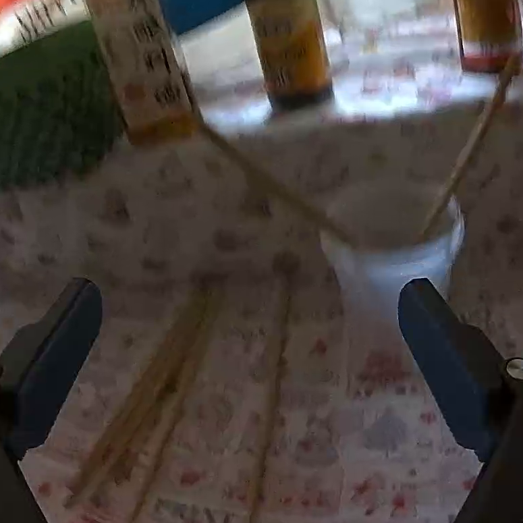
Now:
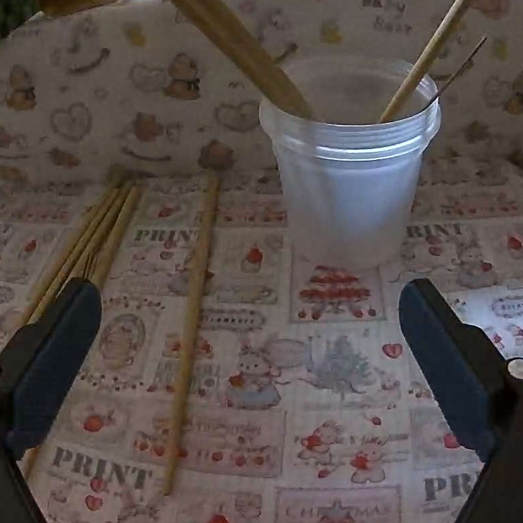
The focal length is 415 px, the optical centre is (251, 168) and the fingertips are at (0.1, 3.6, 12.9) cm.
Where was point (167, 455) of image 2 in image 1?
[248, 501]
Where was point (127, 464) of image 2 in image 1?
[216, 509]
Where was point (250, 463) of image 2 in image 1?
[313, 506]
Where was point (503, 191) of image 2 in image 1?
out of view
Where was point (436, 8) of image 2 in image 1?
[463, 130]
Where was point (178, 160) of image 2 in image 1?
[255, 268]
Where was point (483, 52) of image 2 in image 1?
[507, 157]
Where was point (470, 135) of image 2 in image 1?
[502, 227]
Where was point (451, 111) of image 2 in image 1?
[485, 209]
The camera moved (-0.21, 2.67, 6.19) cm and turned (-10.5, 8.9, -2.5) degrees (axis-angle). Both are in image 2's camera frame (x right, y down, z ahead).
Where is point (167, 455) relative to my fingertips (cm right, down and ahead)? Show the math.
Same point in image 1: (248, 501)
Lens distortion: too large to triangulate
Depth ≈ 15.7 cm
Right of the camera ≈ -3.9 cm
Down from the camera ≈ 13.4 cm
Offset = (right, down, depth) − fingertips = (-3.9, 13.4, 15.7) − (0.1, 3.6, 12.9) = (-4.0, 9.8, 2.8) cm
Between the fingers? no
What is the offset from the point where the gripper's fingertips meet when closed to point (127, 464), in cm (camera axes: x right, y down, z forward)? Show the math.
Same point in image 1: (216, 509)
Lens distortion: too large to triangulate
Depth ≈ 15.2 cm
Right of the camera ≈ -5.8 cm
Down from the camera ≈ 13.9 cm
Offset = (right, down, depth) − fingertips = (-5.8, 13.9, 15.2) − (0.1, 3.6, 12.9) = (-5.9, 10.3, 2.3) cm
Between the fingers? no
